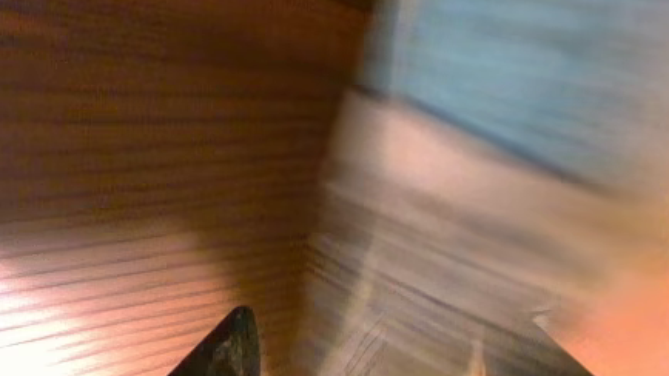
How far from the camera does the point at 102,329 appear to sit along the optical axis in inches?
4.62

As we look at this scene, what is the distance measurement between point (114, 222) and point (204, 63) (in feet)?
0.13

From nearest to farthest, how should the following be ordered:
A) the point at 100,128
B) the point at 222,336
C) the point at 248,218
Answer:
the point at 222,336 → the point at 100,128 → the point at 248,218

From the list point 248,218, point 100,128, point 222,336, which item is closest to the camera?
point 222,336

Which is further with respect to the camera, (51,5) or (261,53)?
(261,53)

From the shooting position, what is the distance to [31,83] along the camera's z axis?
0.09 m

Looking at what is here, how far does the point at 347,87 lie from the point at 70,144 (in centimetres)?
6.8

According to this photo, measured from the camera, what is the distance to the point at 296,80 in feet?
0.41

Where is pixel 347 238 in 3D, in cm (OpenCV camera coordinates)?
(0.4, 1.4, 14.2)

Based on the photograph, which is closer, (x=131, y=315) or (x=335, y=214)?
(x=131, y=315)

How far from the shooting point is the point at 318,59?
0.13 meters

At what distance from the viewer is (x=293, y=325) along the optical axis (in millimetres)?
148

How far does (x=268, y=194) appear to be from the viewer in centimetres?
13.2

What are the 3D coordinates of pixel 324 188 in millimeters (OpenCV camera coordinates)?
(-3, 0, 138)

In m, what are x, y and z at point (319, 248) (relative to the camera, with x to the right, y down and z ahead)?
(-0.004, 0.017, 0.142)

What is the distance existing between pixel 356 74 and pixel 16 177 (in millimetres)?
82

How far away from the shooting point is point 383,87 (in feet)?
0.44

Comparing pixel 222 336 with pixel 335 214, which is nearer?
pixel 222 336

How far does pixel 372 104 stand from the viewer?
0.13m

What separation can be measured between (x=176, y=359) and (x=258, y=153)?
5.7cm

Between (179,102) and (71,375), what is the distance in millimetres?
66

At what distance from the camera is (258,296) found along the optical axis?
140 mm

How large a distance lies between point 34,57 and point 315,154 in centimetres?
6.8
